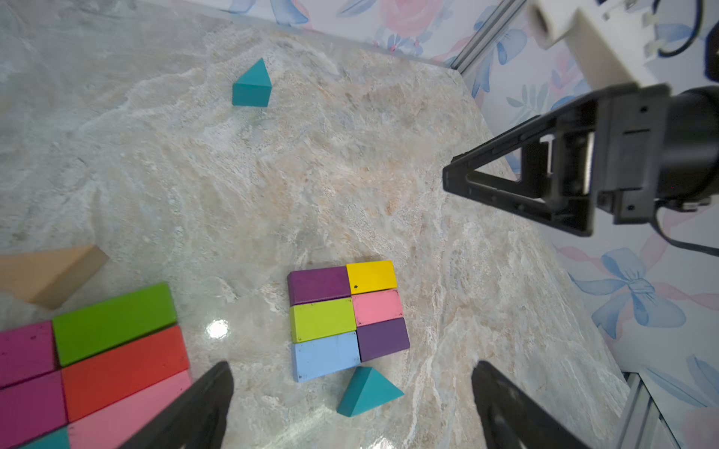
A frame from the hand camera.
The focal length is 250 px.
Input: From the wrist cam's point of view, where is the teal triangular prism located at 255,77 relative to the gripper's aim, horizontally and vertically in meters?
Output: left by 0.109 metres; up by 0.102 metres
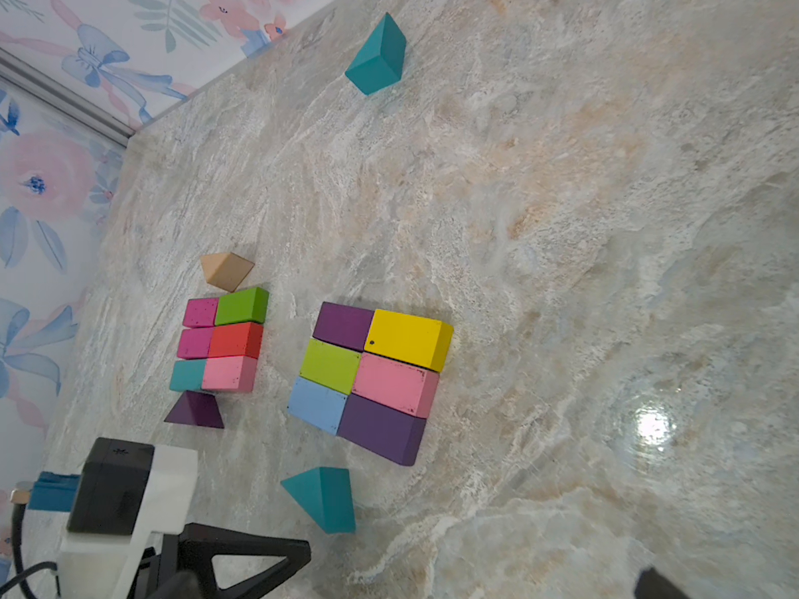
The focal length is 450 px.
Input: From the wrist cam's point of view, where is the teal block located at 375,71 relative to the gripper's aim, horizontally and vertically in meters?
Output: left by 0.047 metres; up by 0.111 metres
